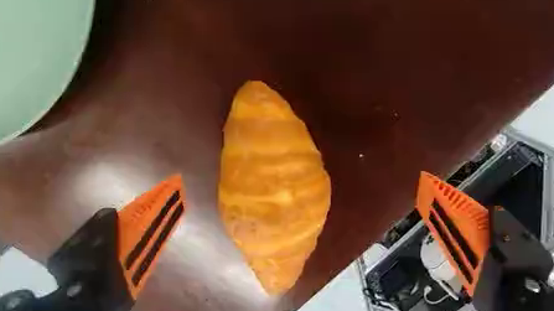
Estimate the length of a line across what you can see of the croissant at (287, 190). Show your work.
True size ≈ 6.5 cm
Opposite edges: (220, 184), (329, 194)
Apparent size = √((329 - 220)² + (194 - 184)²) = 109 px
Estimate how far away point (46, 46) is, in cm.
17.4
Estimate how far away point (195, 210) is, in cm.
21.7
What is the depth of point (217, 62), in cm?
18.6
